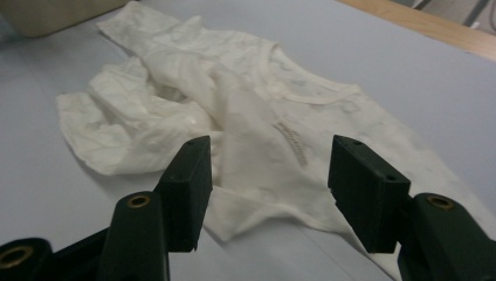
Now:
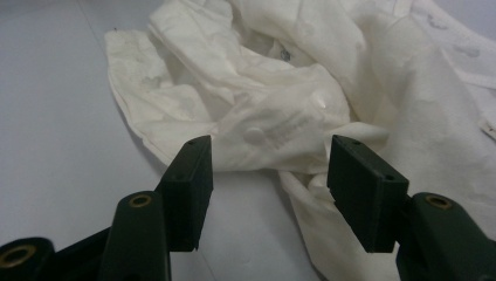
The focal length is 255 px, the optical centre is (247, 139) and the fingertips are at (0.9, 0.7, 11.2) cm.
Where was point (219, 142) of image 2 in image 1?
[132, 153]
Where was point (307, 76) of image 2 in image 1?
[185, 108]
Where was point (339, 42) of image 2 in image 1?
[201, 88]
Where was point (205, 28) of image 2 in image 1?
[126, 87]
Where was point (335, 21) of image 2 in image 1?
[199, 76]
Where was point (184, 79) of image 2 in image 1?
[116, 121]
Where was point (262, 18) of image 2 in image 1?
[161, 77]
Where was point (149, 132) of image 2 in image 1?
[89, 156]
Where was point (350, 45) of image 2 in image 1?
[207, 88]
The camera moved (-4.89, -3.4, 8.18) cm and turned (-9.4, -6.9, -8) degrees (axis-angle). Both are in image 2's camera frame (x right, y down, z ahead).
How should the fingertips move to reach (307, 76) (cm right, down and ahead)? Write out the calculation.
Same point in image 1: (185, 108)
Lens distortion: small
Without the rotation = (185, 108) rotated by (9.4, 6.9, 8) degrees = (223, 59)
Shift in x = 223 - 307 = -84 px
Pixels from centre = 223 - 247 = -24 px
Depth = (focal length · move right - pixels from centre · move ahead) / shift = (255 · (-4.89) - (-24) · 8.18) / (-84) = (-1246.95 - (-196.32)) / (-84) = -1050.63 / (-84) = 12.5 cm
Right of the camera = (x - centre x) · depth / focal length = (307 - 247) · 12.5 / 255 = 2.9 cm
Down from the camera = (y - centre y) · depth / focal length = (76 - 139) · 12.5 / 255 = -3.1 cm
Offset = (right, down, depth) - fingertips = (2.9, -3.1, 12.5) - (0.9, 0.7, 11.2) = (2.0, -3.8, 1.3) cm
Between the fingers? no
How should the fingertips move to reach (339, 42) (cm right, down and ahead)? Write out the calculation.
Same point in image 1: (201, 88)
Lens distortion: small
Without the rotation = (201, 88) rotated by (9.4, 6.9, 8) degrees = (241, 40)
Shift in x = 241 - 339 = -98 px
Pixels from centre = 241 - 247 = -6 px
Depth = (focal length · move right - pixels from centre · move ahead) / shift = (255 · (-4.89) - (-6) · 8.18) / (-98) = (-1246.95 - (-49.08)) / (-98) = -1197.87 / (-98) = 12.2 cm
Right of the camera = (x - centre x) · depth / focal length = (339 - 247) · 12.2 / 255 = 4.4 cm
Down from the camera = (y - centre y) · depth / focal length = (42 - 139) · 12.2 / 255 = -4.6 cm
Offset = (right, down, depth) - fingertips = (4.4, -4.6, 12.2) - (0.9, 0.7, 11.2) = (3.5, -5.3, 1.0) cm
Between the fingers? no
